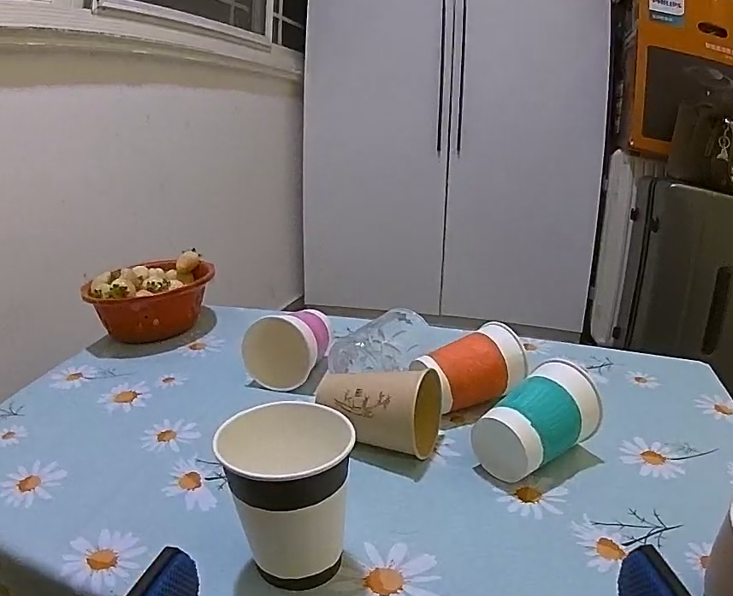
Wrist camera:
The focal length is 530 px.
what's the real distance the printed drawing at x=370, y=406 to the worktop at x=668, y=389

Approximately 14.0 in.

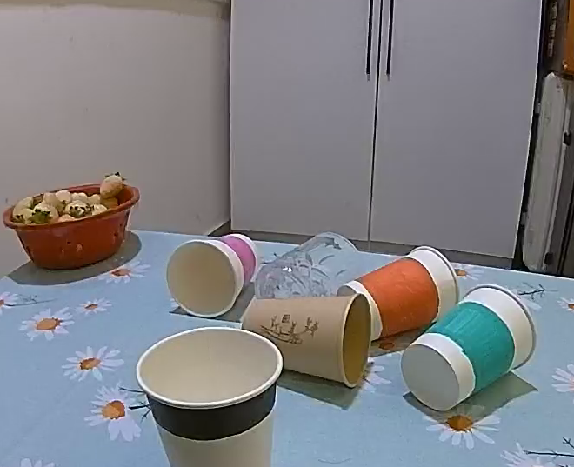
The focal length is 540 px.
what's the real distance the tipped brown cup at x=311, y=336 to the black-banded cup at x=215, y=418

Approximately 5.9 in.

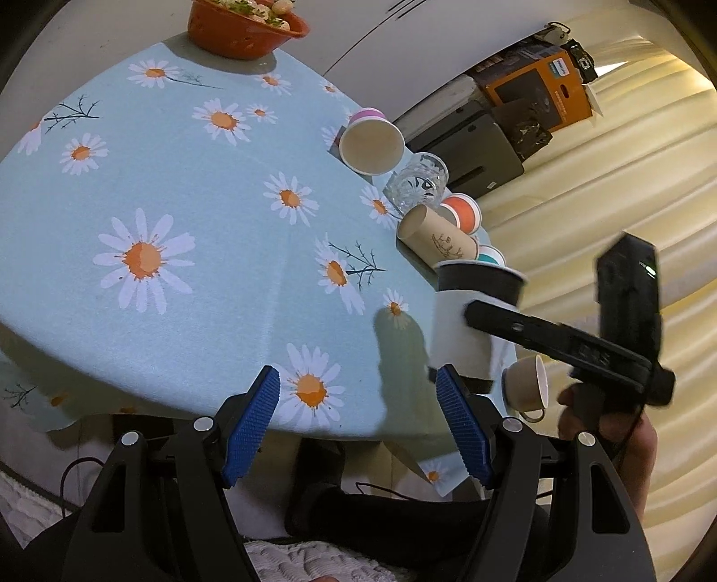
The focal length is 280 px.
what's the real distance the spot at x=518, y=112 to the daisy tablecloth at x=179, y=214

Approximately 54.7 in.

